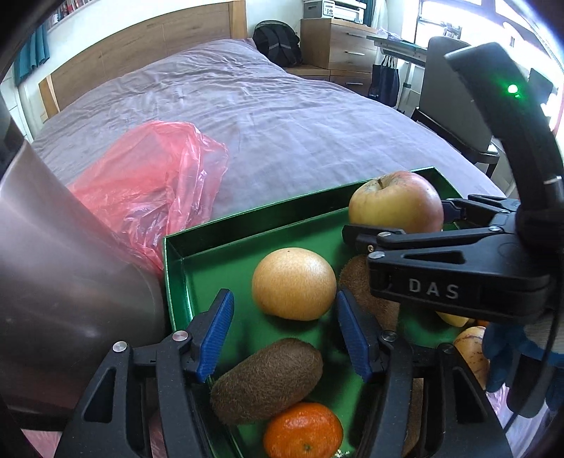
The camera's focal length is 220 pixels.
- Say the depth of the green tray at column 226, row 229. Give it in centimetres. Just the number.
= 16.8
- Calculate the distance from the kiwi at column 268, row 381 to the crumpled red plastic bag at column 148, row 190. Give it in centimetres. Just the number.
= 21.5
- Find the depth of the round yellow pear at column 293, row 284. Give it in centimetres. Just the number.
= 11.0
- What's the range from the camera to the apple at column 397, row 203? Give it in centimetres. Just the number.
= 12.3
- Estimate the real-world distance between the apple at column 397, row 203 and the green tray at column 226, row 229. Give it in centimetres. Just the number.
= 12.7
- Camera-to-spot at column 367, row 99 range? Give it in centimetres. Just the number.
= 46.2
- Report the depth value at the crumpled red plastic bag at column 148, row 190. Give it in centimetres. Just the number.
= 20.0
